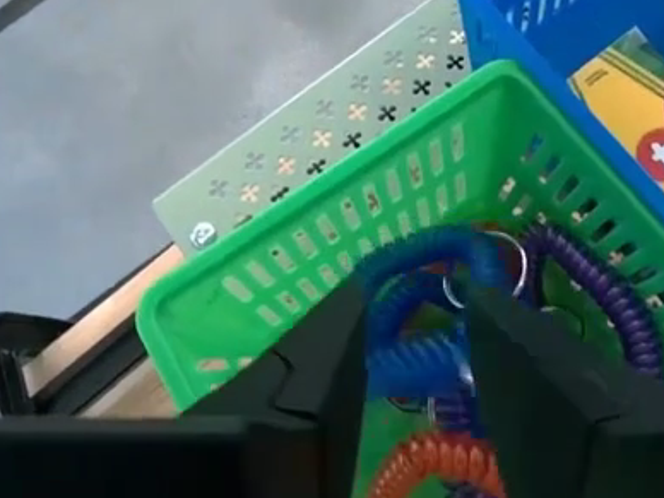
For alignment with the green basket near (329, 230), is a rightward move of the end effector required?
No.
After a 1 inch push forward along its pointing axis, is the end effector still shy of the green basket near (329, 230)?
Yes.
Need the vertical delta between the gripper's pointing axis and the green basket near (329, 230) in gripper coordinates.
0.1 inches up.
